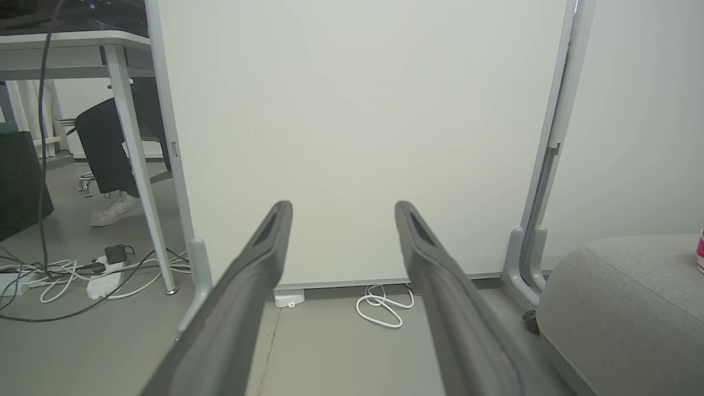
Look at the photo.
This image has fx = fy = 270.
The depth of point column 580, row 370 is 49 centimeters.
In camera coordinates, point column 610, row 67 has a depth of 68 centimeters.
The distance of point column 610, row 67 from point column 136, row 302 is about 156 centimeters.
Subtracting the depth of point column 577, row 279 from that of point column 106, row 258 gives 50 centimeters.
Measured in 3D, the distance from point column 446, row 153 to point column 577, row 279 is 40 centimeters.
Ranking point column 136, row 302 and point column 446, row 153 by depth, the farther comes out as point column 136, row 302.
